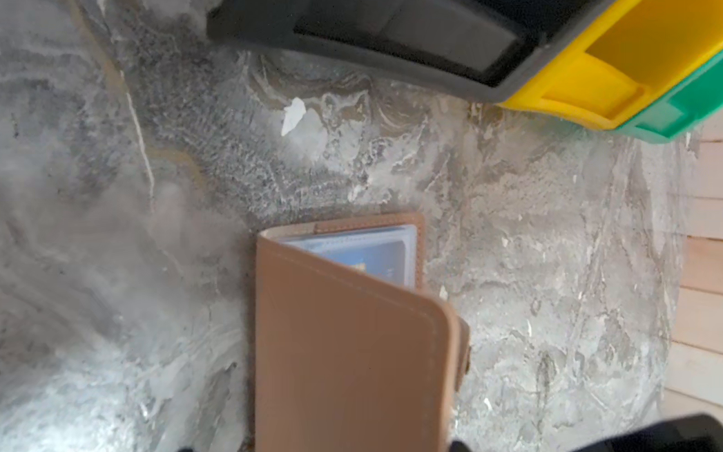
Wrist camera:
The camera depth at the surface at x=549, y=79 is 0.176 m.
The Euclidean distance from the surface at x=663, y=152 to the surface at x=174, y=436 measures 0.503 m.
Taking depth into account, the surface at x=383, y=43 and the surface at x=233, y=428 are 0.118 m apart.
From the surface at x=181, y=86 to the surface at x=396, y=428 it is 0.094 m.
From the viewpoint of this photo, the surface at x=233, y=428 is 0.147 m away.
